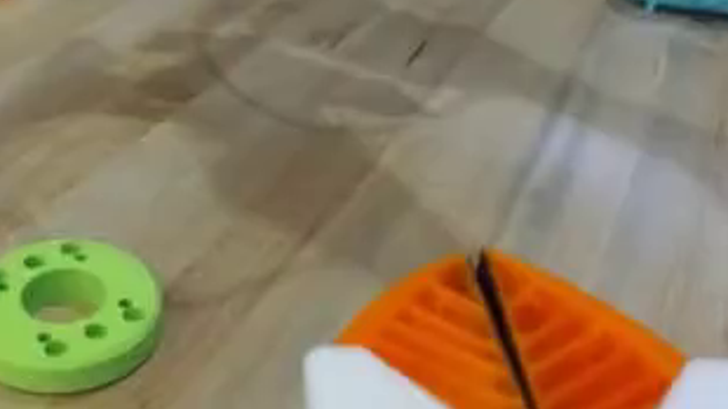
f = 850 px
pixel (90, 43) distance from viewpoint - 62 centimetres.
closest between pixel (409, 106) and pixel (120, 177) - Pixel (120, 177).
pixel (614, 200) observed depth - 55 centimetres.
